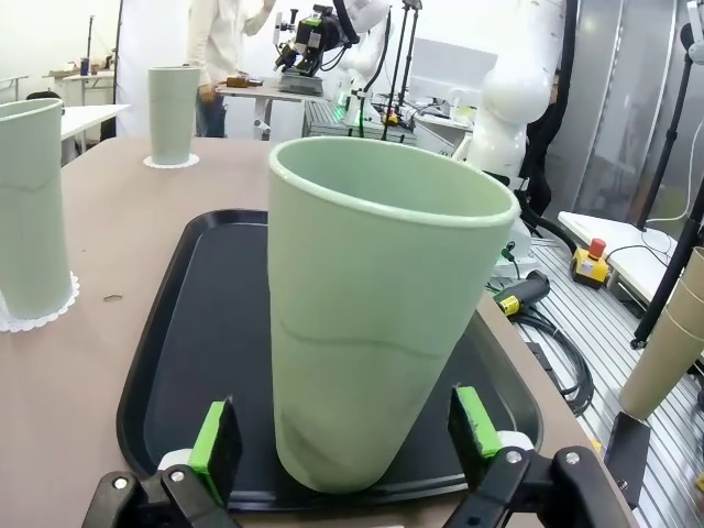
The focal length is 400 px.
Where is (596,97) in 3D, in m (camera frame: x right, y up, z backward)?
(1.951, 1.364, -2.470)

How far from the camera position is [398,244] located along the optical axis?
4.03 inches

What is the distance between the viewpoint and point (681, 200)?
5.905ft

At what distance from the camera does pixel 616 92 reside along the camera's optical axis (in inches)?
90.04

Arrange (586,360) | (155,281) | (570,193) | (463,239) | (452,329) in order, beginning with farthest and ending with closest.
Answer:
(570,193)
(586,360)
(155,281)
(452,329)
(463,239)

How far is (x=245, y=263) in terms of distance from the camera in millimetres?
356

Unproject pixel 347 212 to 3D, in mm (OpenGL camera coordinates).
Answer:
(0, 15, -101)

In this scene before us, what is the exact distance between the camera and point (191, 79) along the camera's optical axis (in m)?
0.532

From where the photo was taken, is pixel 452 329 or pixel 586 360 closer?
pixel 452 329

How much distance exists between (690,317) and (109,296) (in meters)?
0.625

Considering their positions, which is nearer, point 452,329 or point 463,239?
point 463,239

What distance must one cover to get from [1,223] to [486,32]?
3410mm

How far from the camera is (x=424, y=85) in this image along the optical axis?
7.787 ft

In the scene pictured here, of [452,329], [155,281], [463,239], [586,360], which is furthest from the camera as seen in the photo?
[586,360]

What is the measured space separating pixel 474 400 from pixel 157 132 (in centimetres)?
62.2

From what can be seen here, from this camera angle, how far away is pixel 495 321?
338mm

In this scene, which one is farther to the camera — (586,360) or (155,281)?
(586,360)

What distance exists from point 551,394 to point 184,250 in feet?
1.080

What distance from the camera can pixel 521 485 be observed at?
0.287ft

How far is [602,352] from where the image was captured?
1.909 feet

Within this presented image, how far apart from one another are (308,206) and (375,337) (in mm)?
44

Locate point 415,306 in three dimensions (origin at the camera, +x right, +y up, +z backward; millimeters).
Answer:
(20, -10, -114)

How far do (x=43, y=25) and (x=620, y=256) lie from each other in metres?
4.471
